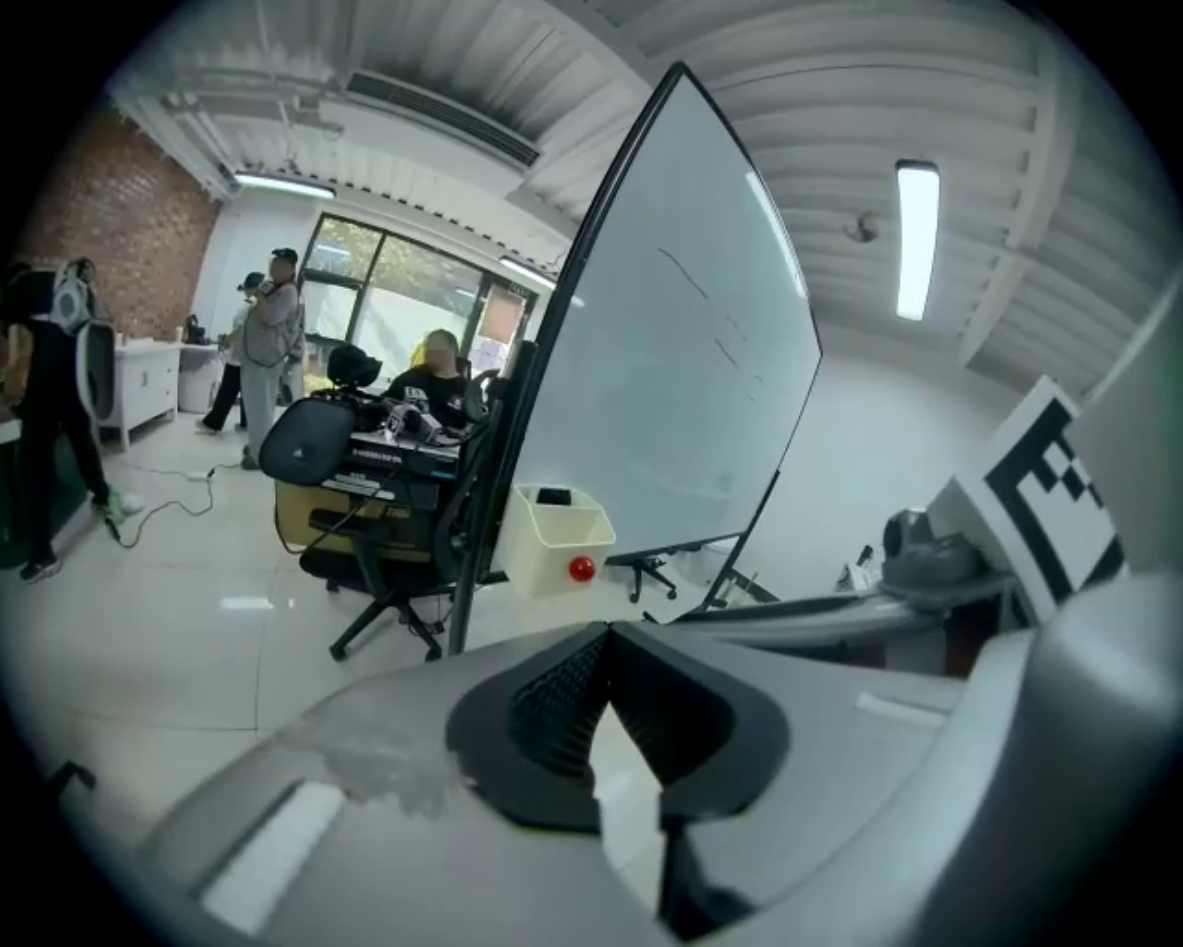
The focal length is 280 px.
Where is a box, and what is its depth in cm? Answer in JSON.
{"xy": [555, 537], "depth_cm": 35.7}
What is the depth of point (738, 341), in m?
0.505
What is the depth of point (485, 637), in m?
1.080
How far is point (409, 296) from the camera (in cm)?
256.4
